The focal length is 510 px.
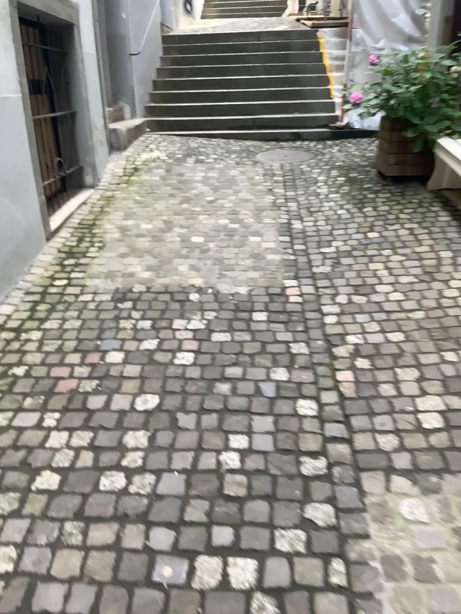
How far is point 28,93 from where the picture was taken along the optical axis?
388 cm

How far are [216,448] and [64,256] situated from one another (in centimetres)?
209

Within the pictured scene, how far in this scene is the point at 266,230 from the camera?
3.92 meters

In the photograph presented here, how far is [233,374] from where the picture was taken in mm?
2350

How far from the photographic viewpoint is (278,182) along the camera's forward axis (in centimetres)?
486

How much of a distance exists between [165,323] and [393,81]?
3.10 meters

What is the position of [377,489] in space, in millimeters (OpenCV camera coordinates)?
(509, 654, 1773)

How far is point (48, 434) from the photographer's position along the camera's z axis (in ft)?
6.59

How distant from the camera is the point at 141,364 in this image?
7.90 feet

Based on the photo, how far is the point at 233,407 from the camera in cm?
216

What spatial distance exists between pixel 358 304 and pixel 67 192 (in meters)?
2.84

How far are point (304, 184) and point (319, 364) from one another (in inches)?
107

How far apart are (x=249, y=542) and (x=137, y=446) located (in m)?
0.58

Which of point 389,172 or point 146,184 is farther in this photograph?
point 146,184

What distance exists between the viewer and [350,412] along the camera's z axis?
6.95 feet

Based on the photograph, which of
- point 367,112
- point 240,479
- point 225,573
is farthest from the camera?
point 367,112

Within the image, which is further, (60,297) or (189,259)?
(189,259)

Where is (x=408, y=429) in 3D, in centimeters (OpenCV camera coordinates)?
(70, 50, 200)

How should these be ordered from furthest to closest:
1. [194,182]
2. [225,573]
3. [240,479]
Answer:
[194,182], [240,479], [225,573]

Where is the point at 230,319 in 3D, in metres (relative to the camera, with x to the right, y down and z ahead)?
(0.01, 0.10, 2.77)

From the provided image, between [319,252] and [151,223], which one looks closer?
[319,252]

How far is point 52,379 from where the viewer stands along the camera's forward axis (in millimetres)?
2316

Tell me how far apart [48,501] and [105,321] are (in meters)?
1.17
